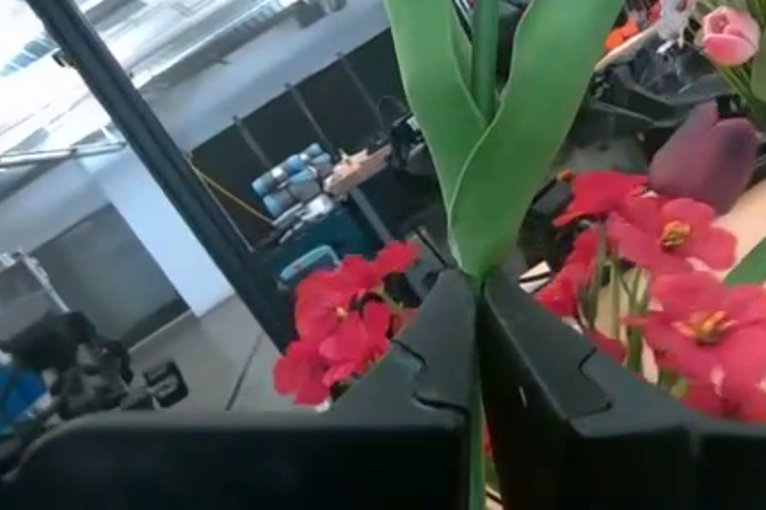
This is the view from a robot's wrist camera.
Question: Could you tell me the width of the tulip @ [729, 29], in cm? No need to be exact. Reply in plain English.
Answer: For the tulip @ [729, 29], the width is 4 centimeters.

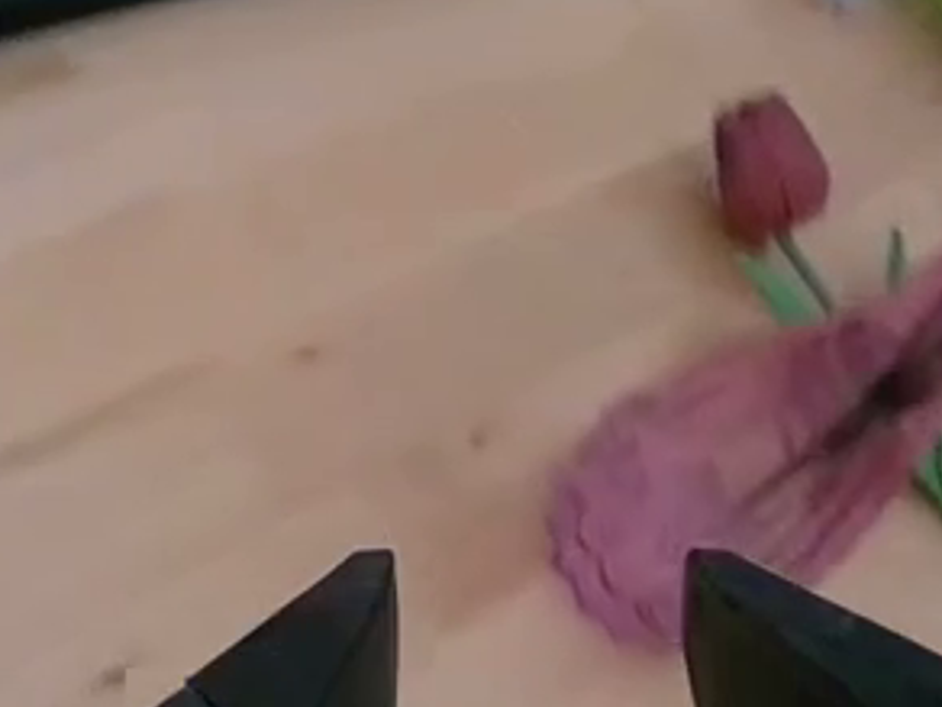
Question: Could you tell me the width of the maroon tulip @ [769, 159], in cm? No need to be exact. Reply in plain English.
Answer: For the maroon tulip @ [769, 159], the width is 3 centimeters.

